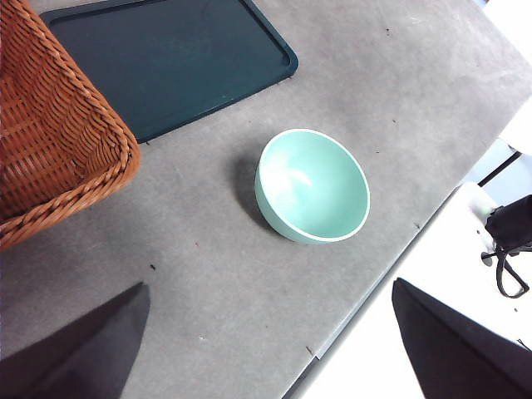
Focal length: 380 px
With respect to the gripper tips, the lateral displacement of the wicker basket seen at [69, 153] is 0.172 meters to the left.
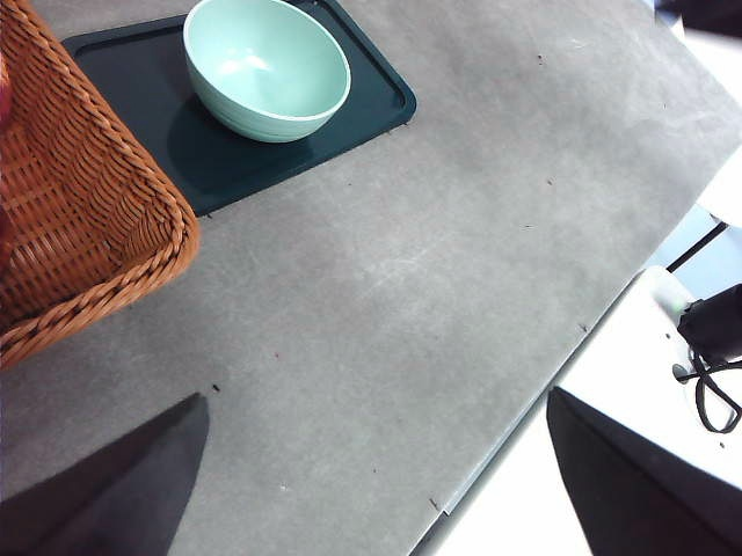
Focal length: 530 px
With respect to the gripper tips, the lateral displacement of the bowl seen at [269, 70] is 0.093 meters to the left.
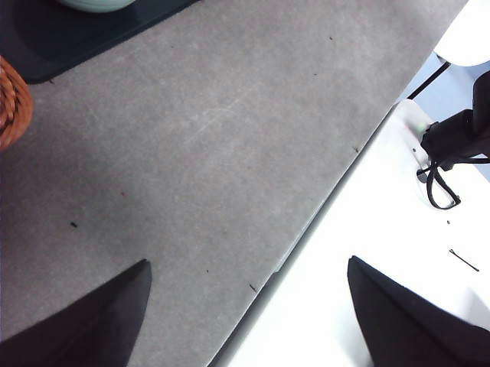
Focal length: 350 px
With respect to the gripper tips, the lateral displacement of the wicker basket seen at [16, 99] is 0.147 meters to the left.
